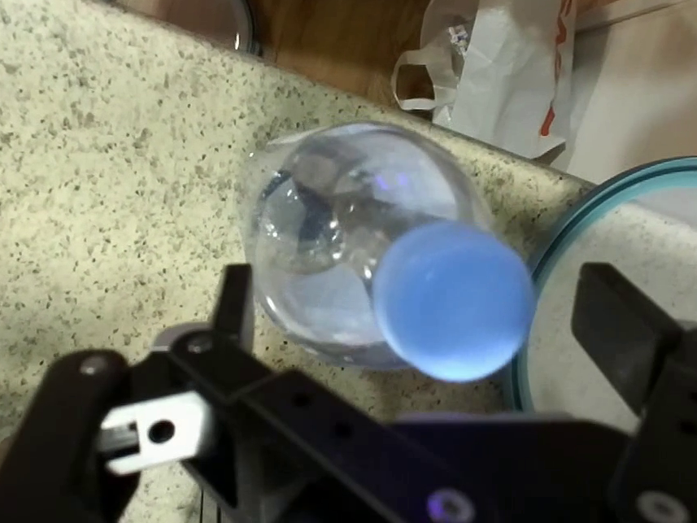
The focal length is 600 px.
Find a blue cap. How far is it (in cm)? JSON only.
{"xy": [453, 292], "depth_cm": 12.1}
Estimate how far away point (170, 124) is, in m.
0.35
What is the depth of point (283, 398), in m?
0.09
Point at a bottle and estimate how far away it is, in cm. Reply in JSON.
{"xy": [391, 284], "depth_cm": 12.6}
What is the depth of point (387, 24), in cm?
118.5
